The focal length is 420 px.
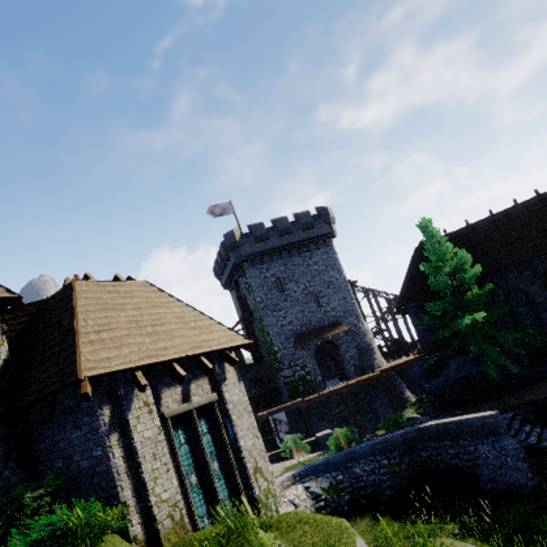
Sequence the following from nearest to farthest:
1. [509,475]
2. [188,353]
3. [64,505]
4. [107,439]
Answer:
1. [64,505]
2. [107,439]
3. [188,353]
4. [509,475]

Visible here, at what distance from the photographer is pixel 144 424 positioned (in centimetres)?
982

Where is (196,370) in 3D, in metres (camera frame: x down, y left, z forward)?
(3.02, 2.40, 12.54)

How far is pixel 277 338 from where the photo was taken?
39.2 m

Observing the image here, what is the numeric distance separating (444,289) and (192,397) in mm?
15393

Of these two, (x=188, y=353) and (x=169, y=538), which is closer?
(x=169, y=538)

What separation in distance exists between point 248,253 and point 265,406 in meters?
14.8

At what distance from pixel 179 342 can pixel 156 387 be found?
63.7 inches

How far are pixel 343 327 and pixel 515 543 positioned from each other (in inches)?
1159

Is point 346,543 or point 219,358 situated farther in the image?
point 219,358

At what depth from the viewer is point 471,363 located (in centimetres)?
2153

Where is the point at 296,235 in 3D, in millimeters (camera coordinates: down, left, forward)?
(-3583, -2200, 42490)

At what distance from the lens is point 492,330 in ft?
70.9

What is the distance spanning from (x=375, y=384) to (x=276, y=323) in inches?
410

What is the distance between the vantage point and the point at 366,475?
16.5 meters

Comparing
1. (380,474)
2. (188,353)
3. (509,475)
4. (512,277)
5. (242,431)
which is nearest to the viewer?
(188,353)

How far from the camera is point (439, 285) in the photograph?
2211 centimetres

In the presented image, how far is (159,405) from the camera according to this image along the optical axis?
10754mm

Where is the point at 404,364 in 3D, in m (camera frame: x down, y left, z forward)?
(8.48, -11.69, 38.47)

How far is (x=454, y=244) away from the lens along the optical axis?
26.3m

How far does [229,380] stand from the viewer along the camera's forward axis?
13.3 meters

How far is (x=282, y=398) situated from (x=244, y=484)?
28456mm
